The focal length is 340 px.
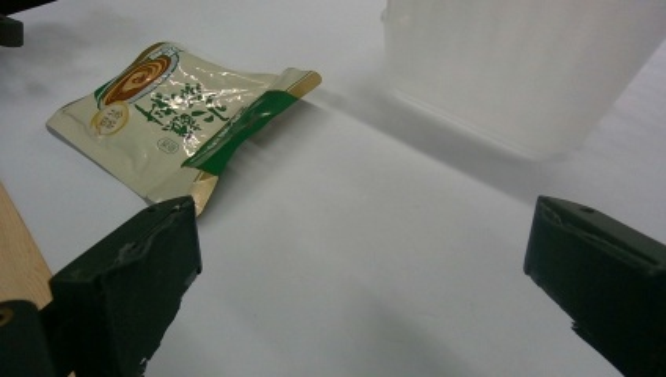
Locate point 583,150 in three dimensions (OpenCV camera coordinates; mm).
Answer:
(149, -23, 201)

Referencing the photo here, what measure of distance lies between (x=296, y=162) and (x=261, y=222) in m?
0.046

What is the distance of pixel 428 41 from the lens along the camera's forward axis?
195mm

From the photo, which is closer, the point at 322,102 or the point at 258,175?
the point at 258,175

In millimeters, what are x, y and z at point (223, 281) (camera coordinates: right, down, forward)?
(-53, 46, 165)

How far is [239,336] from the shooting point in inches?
5.85

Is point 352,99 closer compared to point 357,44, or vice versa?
point 352,99

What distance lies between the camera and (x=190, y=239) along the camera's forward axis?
8.3 cm

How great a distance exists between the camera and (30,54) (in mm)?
327

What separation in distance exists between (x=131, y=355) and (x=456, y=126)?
0.687 ft

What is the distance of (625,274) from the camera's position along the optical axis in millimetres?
63

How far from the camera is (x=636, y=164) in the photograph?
19.2 cm

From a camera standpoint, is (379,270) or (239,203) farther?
(239,203)

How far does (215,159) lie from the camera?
19.3 centimetres

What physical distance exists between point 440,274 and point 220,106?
0.605 ft

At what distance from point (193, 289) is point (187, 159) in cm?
8.8

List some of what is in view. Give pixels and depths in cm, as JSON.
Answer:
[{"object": "container", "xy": [519, 63], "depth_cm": 16.8}, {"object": "packet", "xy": [184, 110], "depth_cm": 24.1}]

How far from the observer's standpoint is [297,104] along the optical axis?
24.8 cm
